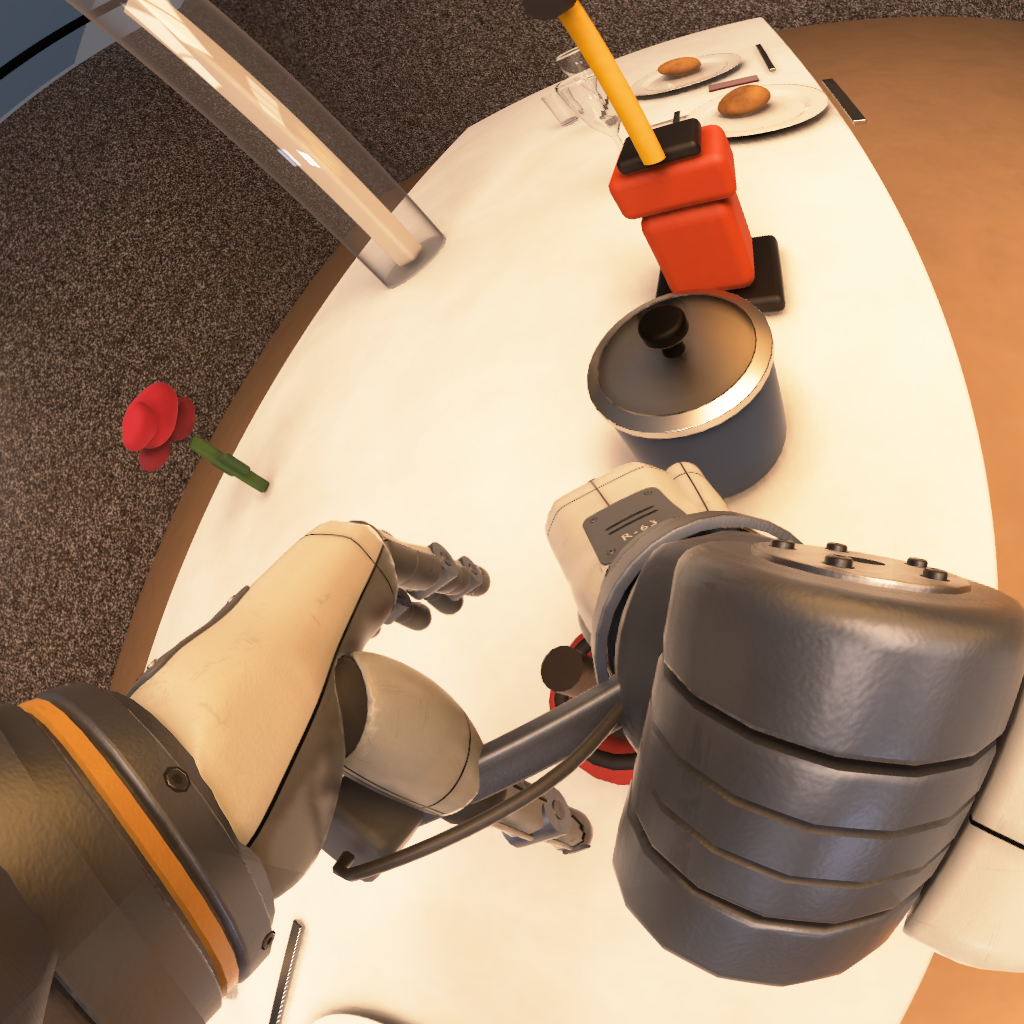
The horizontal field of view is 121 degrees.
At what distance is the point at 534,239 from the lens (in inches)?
28.59

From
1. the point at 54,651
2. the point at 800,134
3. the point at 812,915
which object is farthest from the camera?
the point at 54,651

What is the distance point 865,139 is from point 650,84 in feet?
4.884

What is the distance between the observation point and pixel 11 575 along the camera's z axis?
9.006 ft

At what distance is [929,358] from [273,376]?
463.3 centimetres

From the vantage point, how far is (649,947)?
216 millimetres

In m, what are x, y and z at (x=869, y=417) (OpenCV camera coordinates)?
(0.275, -0.073, 0.299)

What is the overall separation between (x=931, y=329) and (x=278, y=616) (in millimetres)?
488

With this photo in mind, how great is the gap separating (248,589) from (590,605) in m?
0.105

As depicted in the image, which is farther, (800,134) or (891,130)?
(891,130)

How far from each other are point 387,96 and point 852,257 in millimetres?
6680

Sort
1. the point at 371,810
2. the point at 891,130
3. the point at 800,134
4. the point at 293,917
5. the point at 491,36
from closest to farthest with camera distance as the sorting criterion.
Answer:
the point at 371,810 < the point at 293,917 < the point at 800,134 < the point at 891,130 < the point at 491,36

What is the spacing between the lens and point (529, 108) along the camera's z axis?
1.370m

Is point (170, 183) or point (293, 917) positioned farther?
point (170, 183)

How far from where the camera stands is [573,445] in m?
0.460

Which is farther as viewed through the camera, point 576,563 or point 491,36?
point 491,36

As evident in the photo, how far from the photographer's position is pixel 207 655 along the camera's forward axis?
0.231 ft

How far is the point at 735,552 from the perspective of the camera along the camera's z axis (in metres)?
0.063

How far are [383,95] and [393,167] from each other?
1178 millimetres

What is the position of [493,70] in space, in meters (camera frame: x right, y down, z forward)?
(-0.209, -4.992, 3.892)

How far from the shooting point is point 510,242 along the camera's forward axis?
0.770 m

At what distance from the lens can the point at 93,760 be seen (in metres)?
0.040

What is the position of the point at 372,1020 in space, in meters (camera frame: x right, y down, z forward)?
(-0.124, 0.453, 0.248)
